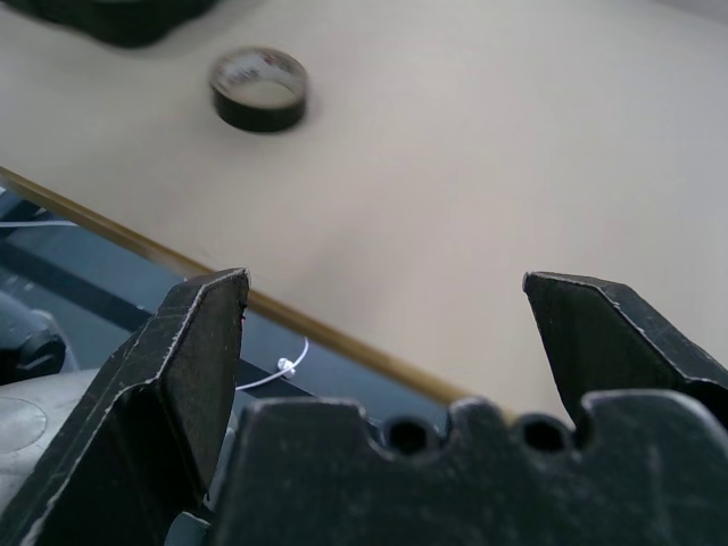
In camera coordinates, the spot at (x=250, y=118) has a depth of 23.2 centimeters.
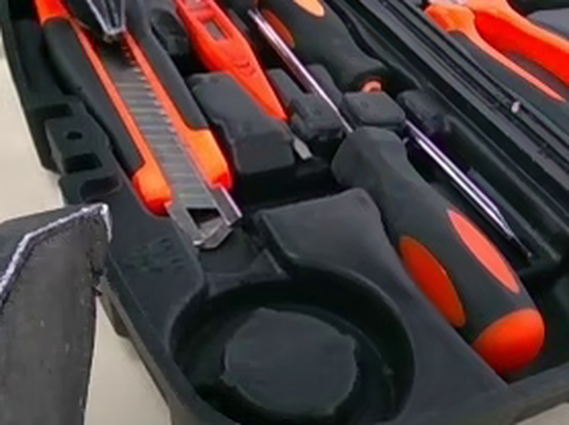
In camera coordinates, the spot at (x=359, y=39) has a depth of 31.9 centimeters.
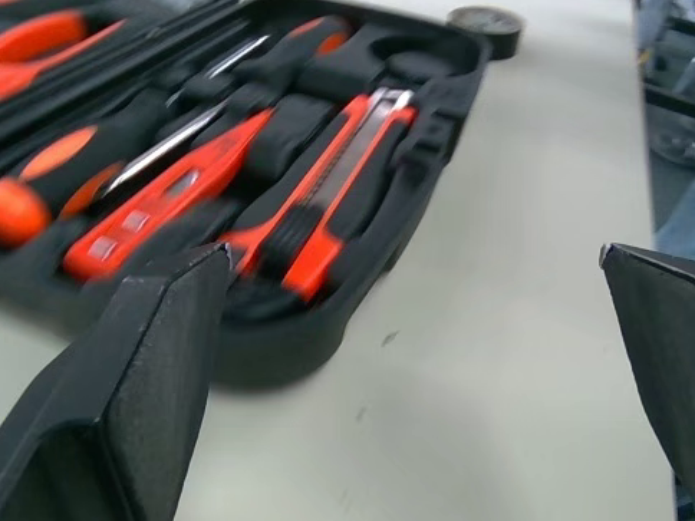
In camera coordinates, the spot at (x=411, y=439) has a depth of 14.8 centimeters.
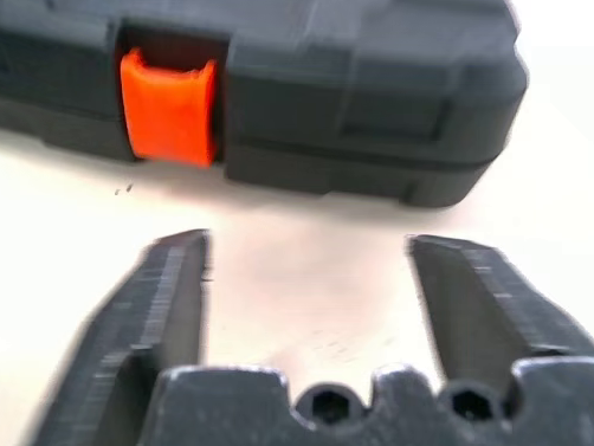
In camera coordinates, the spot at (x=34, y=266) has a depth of 14.9 centimeters.
